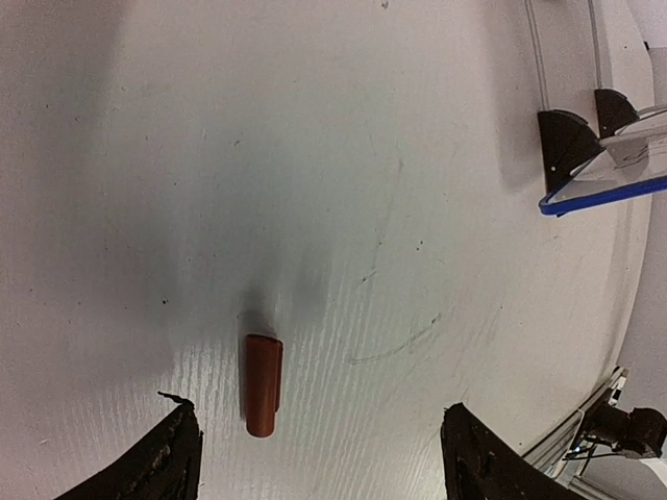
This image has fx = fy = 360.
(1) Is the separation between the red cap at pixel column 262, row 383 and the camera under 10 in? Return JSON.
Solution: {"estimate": true}
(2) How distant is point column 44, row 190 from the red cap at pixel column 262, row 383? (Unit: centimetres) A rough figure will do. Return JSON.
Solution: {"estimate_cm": 10}
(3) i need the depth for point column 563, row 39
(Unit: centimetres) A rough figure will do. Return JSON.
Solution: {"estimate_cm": 22}
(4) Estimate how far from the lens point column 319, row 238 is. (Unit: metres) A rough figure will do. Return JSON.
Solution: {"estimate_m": 0.13}
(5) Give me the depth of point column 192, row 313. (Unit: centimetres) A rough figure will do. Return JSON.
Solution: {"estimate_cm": 11}
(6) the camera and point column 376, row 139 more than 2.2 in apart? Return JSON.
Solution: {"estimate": true}
